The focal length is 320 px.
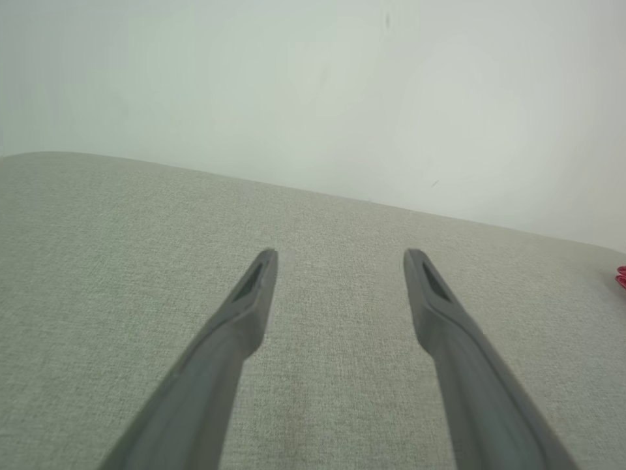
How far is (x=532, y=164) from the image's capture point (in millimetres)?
591

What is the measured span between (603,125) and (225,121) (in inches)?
27.87

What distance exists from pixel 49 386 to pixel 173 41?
0.48 meters

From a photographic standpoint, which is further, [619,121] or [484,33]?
[619,121]

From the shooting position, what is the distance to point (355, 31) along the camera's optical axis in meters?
0.47

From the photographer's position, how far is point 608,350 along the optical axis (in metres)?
0.27

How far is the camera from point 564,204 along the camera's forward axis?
0.64 m

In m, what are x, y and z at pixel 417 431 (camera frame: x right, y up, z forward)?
(0.061, -0.116, 0.184)

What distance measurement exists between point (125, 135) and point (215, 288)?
0.44 meters

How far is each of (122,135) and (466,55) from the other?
1.919ft

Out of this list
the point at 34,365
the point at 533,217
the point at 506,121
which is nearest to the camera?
the point at 34,365

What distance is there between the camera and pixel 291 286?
255 millimetres

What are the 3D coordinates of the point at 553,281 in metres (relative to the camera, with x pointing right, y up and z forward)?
(0.284, -0.056, 0.352)

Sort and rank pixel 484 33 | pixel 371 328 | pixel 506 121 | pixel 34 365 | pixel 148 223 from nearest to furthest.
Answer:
pixel 34 365, pixel 371 328, pixel 148 223, pixel 484 33, pixel 506 121

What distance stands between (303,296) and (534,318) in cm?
21.9

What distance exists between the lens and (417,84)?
51.1cm

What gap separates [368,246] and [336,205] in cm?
9.6

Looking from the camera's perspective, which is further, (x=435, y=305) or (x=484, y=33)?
(x=484, y=33)

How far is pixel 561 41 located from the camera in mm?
477

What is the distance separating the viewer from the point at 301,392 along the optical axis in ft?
0.62

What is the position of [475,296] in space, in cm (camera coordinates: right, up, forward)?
(15.3, -5.9, 29.0)

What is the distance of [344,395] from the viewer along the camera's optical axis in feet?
0.63

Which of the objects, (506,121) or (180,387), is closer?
(180,387)
